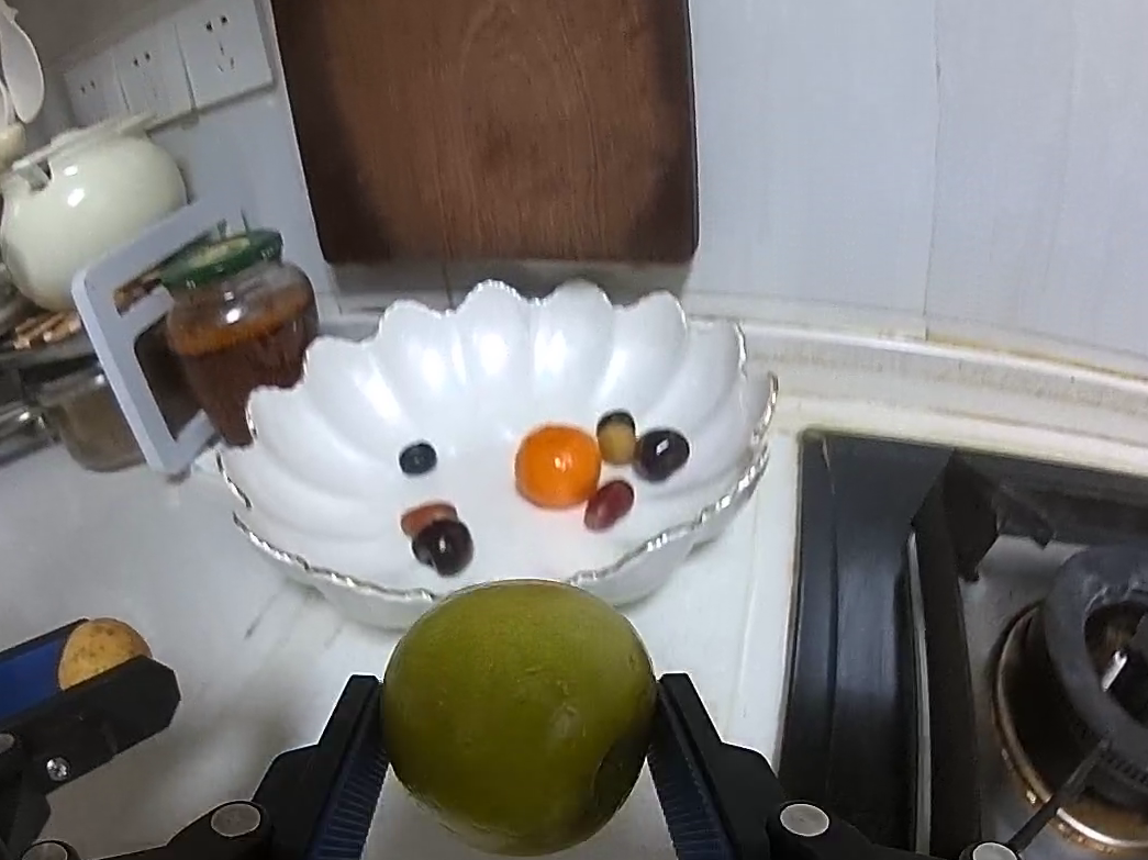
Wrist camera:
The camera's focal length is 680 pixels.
Would the large round green fruit make it through a 6 cm-wide passage? Answer yes or no.
Answer:
yes
Next, the distance between the large round green fruit at (516, 711) and the black gas stove at (1023, 711). Roughly is fine.
Answer:
Looks like 23 cm.
what depth is the large round green fruit at
Roughly is fine.
Answer:
The depth is 10 cm.
